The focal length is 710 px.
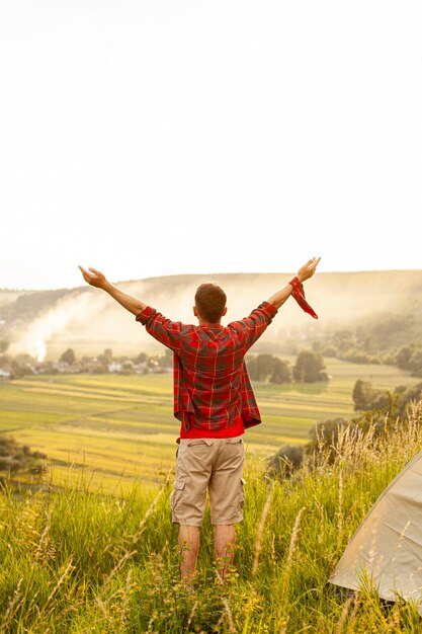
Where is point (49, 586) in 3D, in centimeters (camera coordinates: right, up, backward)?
(-98, -163, -431)

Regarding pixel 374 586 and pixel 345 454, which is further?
pixel 345 454

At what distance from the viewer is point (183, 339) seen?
4352 mm

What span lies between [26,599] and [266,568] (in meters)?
1.52

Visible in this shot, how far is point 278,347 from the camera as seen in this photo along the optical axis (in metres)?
73.7

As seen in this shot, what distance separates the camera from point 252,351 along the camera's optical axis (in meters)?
72.9

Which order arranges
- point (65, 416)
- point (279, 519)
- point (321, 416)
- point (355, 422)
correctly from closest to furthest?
point (279, 519), point (355, 422), point (321, 416), point (65, 416)

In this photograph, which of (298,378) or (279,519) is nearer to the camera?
(279,519)

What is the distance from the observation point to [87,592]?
4586 mm

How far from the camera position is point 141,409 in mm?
72875

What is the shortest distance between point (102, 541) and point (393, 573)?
211 cm

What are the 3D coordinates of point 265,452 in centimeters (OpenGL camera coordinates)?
(51, -125, -661)

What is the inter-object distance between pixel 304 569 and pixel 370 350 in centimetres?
6350

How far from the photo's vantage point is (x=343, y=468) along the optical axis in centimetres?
638

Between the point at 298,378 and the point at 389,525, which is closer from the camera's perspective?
the point at 389,525

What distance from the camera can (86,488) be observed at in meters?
5.82

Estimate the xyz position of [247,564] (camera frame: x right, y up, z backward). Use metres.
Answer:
(0.25, -1.69, -4.86)

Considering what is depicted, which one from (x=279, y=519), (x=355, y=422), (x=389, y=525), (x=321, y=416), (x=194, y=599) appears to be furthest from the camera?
(x=321, y=416)

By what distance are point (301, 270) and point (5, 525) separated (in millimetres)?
2841

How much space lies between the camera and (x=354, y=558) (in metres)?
4.27

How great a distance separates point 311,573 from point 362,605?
603 mm

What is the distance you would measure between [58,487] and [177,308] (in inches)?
2822

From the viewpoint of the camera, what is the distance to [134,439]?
62.8 m
